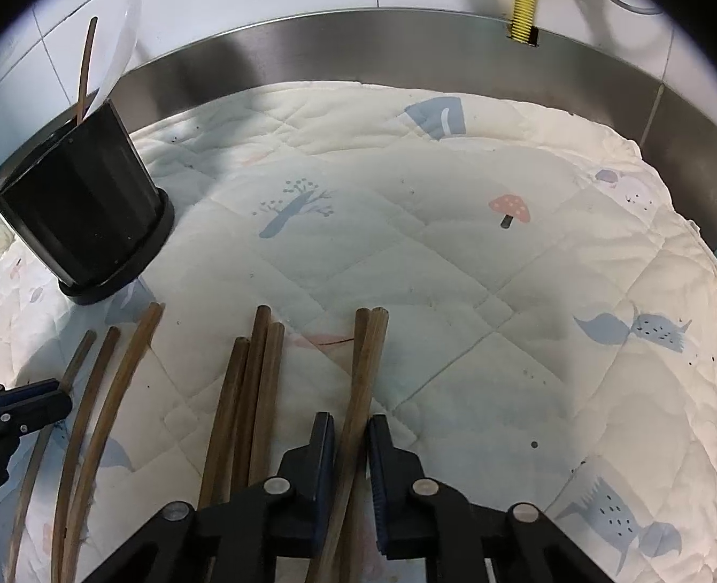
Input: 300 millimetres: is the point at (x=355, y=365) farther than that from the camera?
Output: nope
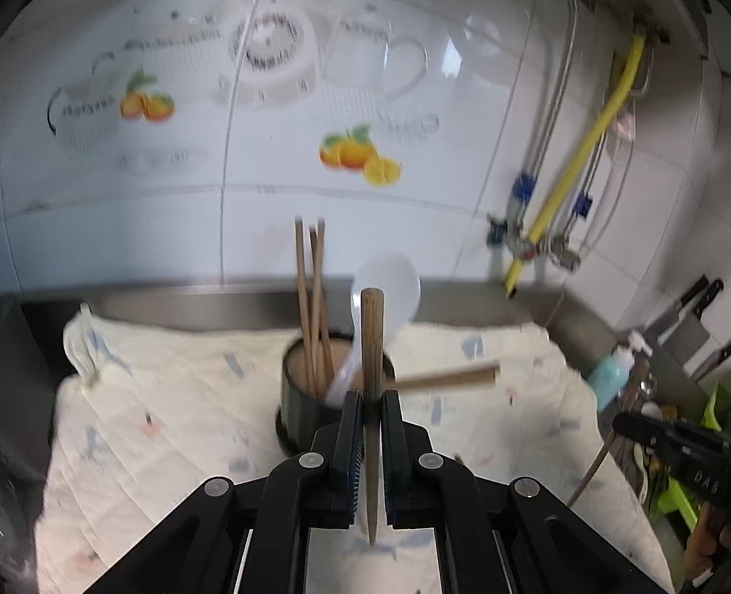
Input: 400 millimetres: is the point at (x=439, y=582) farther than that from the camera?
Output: nope
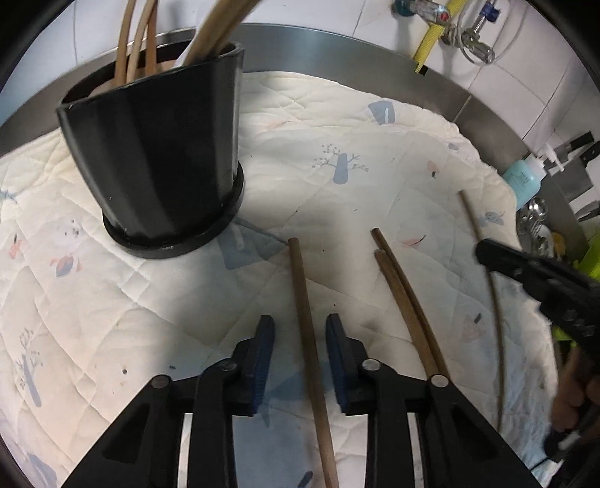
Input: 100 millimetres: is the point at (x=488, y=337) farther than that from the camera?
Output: yep
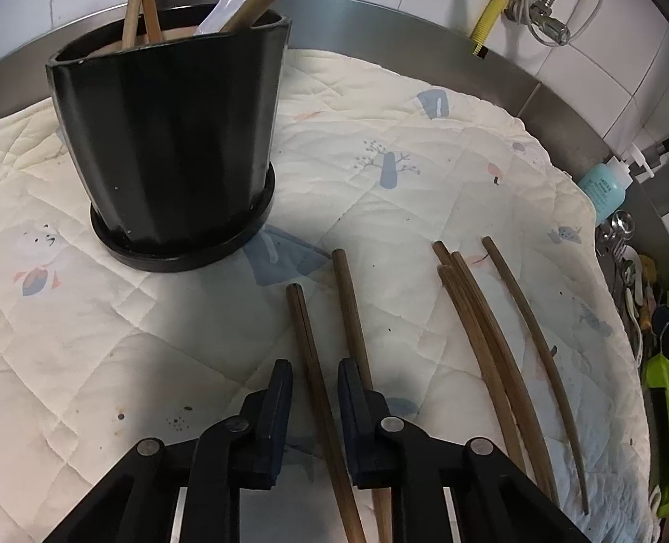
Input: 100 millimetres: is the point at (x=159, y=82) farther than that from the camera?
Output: nope
